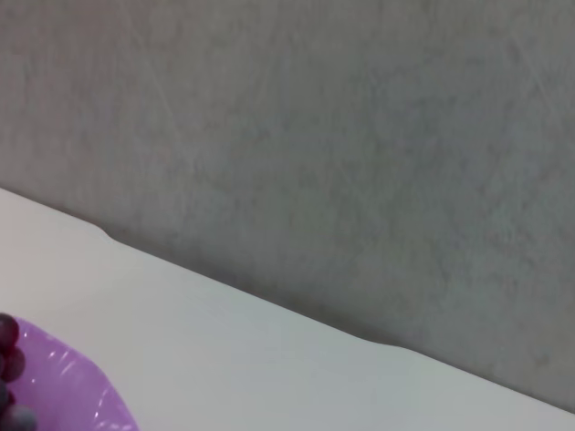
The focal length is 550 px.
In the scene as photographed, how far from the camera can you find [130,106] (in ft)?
2.25

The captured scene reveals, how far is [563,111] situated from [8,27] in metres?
0.68

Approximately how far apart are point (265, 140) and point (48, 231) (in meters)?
0.28

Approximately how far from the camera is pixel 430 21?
0.54 meters

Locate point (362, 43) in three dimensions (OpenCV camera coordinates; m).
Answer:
(0.078, -0.178, 0.571)

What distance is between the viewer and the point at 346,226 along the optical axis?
61.4 cm

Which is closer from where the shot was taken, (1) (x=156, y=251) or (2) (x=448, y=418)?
(2) (x=448, y=418)

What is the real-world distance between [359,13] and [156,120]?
0.895ft

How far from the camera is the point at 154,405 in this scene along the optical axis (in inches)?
15.02

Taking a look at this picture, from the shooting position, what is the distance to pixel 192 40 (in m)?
0.64

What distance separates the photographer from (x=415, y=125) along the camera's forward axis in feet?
1.86

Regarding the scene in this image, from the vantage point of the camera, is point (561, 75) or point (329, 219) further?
point (329, 219)

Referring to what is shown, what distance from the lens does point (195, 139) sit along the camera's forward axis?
0.66 metres

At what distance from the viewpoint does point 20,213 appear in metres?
0.70

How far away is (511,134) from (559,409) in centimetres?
28.1

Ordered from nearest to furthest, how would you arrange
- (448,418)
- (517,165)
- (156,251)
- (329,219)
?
1. (448,418)
2. (517,165)
3. (329,219)
4. (156,251)

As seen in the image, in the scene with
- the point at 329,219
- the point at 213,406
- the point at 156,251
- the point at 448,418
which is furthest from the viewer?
the point at 156,251

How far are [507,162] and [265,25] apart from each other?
0.956 ft

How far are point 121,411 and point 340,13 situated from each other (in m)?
0.45

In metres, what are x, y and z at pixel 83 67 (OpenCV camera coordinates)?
(-0.255, -0.185, 0.703)

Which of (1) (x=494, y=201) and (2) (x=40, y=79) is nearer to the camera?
(1) (x=494, y=201)

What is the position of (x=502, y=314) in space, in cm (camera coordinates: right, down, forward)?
(22.2, 10.3, 57.2)

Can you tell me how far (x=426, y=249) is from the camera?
587mm
